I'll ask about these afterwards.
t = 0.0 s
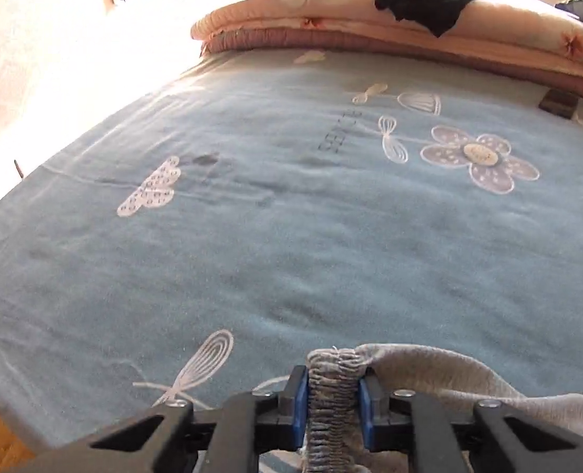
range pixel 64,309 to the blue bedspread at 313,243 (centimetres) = 27.8
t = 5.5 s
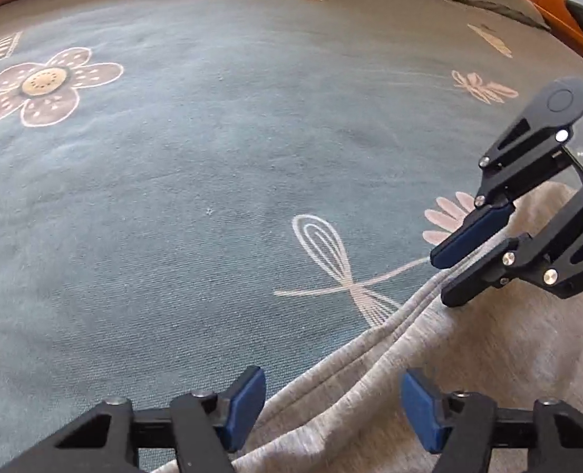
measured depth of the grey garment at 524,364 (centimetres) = 20.6
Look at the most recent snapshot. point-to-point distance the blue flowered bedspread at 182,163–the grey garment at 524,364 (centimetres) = 26.9
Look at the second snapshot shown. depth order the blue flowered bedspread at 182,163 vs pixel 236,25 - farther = pixel 236,25
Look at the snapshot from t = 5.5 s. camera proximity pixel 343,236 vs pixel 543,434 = pixel 543,434
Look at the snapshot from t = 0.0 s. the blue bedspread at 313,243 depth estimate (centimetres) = 39.9
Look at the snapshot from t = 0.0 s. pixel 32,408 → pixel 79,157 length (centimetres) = 47.8
